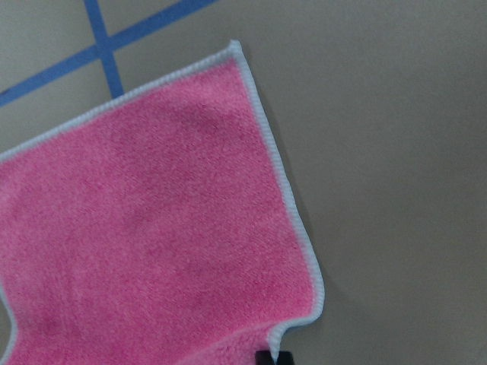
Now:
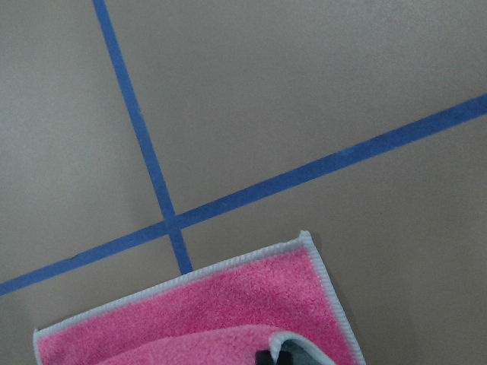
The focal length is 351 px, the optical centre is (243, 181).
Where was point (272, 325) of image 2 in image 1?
[199, 142]
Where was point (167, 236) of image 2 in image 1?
[99, 60]
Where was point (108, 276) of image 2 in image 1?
[39, 108]
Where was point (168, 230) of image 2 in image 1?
[100, 54]
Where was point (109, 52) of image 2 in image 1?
out of view
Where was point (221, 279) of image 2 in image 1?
[151, 98]
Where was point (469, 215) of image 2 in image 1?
[393, 12]
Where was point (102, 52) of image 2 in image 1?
out of view
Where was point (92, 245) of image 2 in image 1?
[23, 77]
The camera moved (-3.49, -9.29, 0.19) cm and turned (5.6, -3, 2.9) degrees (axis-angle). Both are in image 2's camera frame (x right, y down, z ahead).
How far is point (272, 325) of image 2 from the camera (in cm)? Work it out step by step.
In image 1: (199, 142)
Lens distortion: small
Corrected for the turn = (199, 142) rotated by (-5.6, 3, -2.9) degrees = (217, 178)
Disparity in y = 178 - 325 = -147 px
Pixels from centre = 178 - 181 = -3 px
Depth = (focal length * move down - pixels from centre * move ahead) / disparity = (351 * (-9.29) - (-3) * 0.19) / (-147) = (-3260.79 - (-0.57)) / (-147) = -3260.22 / (-147) = 22.2 cm
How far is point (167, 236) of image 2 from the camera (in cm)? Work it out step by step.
In image 1: (99, 60)
Lens distortion: small
Corrected for the turn = (99, 60) rotated by (-5.6, 3, -2.9) degrees = (119, 106)
Disparity in y = 106 - 236 = -130 px
Pixels from centre = 106 - 181 = -75 px
Depth = (focal length * move down - pixels from centre * move ahead) / disparity = (351 * (-9.29) - (-75) * 0.19) / (-130) = (-3260.79 - (-14.25)) / (-130) = -3246.54 / (-130) = 25.0 cm
